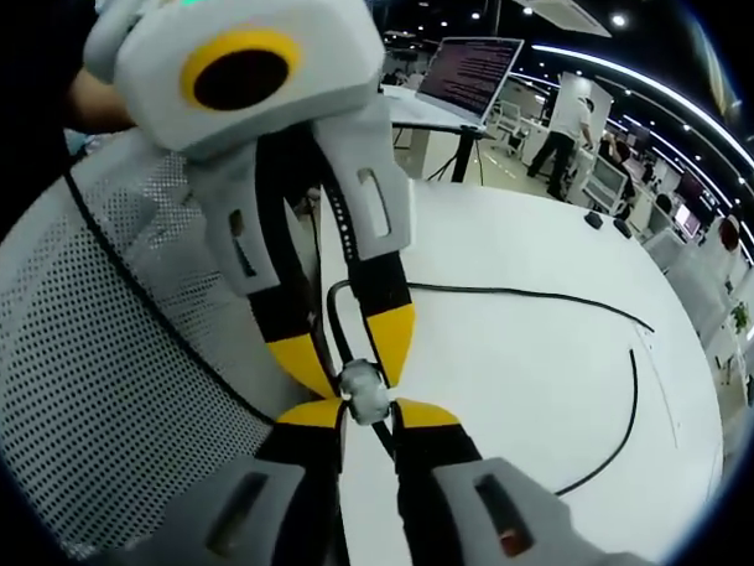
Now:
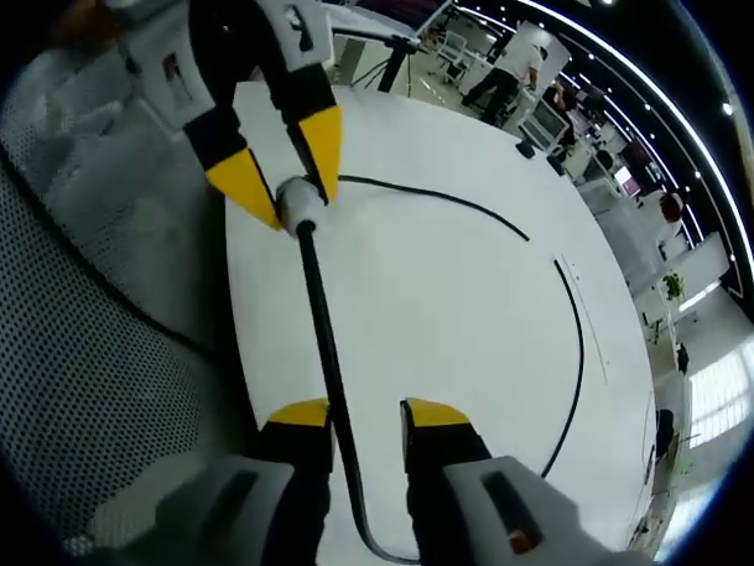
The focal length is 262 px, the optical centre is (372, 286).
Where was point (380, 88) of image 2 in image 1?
[454, 179]
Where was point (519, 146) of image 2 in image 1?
[587, 218]
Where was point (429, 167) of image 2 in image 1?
[506, 260]
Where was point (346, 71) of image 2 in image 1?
[416, 156]
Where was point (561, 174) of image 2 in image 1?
[629, 236]
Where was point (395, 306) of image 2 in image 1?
[476, 404]
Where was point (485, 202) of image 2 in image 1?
[560, 288]
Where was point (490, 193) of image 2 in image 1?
[565, 277]
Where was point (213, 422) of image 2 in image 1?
hidden
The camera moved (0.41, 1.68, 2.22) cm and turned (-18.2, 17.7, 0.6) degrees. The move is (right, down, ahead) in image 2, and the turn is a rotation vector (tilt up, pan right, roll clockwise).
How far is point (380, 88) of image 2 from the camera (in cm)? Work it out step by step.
Match in image 1: (454, 179)
Lens distortion: too large to triangulate
Depth ≈ 57.1 cm
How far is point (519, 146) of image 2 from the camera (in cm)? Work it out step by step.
Match in image 1: (587, 218)
Lens distortion: too large to triangulate
Depth ≈ 62.2 cm
